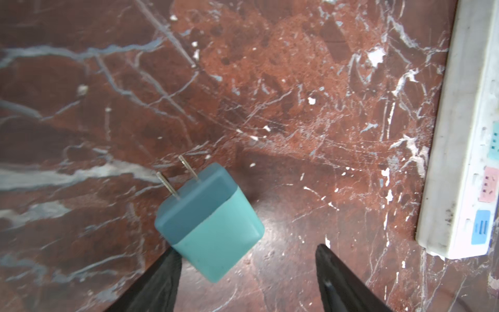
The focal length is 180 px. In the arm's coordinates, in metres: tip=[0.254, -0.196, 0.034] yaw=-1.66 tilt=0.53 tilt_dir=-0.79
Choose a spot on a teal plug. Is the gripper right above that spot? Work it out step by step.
Teal plug: pixel (208, 222)
Spot straight below the gripper: (246, 255)
Offset right in the picture ≈ -0.020 m
Offset up in the picture ≈ 0.021 m
Picture right, in the arm's axes = (cos(yaw), sin(yaw)) = (cos(-1.66), sin(-1.66)) = (-0.089, -0.996)
Picture up, in the arm's axes = (-sin(yaw), cos(yaw)) = (0.996, -0.089)
Move = offset right · picture right + offset up · picture up = -0.020 · (-0.089, -0.996) + 0.021 · (0.996, -0.089) = (0.023, 0.018) m
New position = tip + move = (0.254, -0.196) + (0.023, 0.018) = (0.277, -0.178) m
Distance to move = √(0.023² + 0.018²) = 0.029 m
Lined up (within 0.02 m)? 0.029 ≥ 0.02, so no
